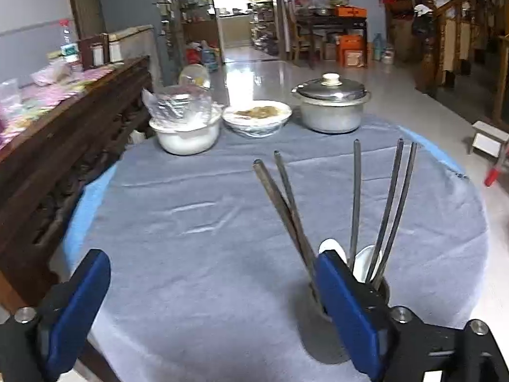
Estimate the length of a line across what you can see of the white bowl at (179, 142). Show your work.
True span ≈ 16.1 cm
Edge pixels: (158, 140), (220, 125)
Span in pixels = sqrt((220 - 158)^2 + (140 - 125)^2) = 64 px
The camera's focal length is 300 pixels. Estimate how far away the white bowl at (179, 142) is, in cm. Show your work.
Depth = focal length * true span / span in pixels = 300 * 16.1 / 64 = 75.5 cm
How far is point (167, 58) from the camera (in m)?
3.018
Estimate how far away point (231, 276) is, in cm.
41.4
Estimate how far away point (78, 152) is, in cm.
63.8
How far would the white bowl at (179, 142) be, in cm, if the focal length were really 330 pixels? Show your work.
Depth = focal length * true span / span in pixels = 330 * 16.1 / 64 = 83.0 cm
